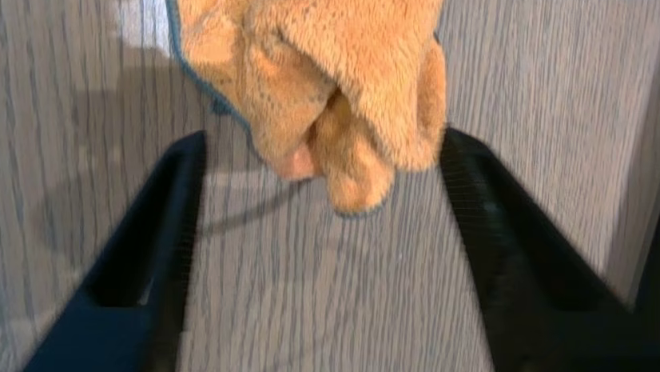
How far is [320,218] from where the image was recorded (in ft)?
0.95

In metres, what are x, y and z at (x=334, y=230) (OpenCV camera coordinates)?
(0.001, 0.025, 0.295)

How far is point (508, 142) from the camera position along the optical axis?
0.30 meters

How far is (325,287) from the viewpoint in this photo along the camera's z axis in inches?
12.08

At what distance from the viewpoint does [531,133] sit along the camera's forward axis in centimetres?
29.8

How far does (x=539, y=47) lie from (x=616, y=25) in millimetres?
46

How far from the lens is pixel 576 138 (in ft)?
1.01

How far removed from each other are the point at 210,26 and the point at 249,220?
4.20 inches

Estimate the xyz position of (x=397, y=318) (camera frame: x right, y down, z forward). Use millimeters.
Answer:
(41, 83, 332)

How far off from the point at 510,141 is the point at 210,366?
21.5cm

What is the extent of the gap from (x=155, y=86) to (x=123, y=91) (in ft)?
0.05

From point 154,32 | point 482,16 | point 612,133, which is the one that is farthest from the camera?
point 612,133

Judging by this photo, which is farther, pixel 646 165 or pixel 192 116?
pixel 646 165

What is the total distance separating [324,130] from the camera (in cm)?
20.8

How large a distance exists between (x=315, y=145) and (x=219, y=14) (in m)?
0.07

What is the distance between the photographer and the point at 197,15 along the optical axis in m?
0.22

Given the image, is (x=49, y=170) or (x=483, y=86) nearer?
(x=49, y=170)

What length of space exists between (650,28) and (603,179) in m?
0.09

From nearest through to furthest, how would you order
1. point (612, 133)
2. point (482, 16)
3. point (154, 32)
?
point (154, 32) → point (482, 16) → point (612, 133)

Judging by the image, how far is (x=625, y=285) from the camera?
0.36m

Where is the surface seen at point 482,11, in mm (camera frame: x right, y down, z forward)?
(76, -88, 263)

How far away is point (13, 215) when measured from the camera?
0.23 metres
